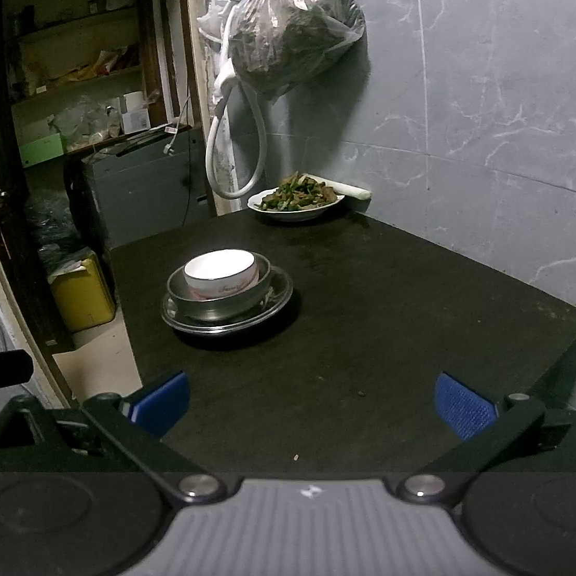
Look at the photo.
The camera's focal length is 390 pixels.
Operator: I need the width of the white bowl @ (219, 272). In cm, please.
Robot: 8.2 cm.
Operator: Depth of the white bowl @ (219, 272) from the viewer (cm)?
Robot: 42.5 cm.
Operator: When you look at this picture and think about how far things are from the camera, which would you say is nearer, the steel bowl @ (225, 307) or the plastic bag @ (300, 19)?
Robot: The steel bowl.
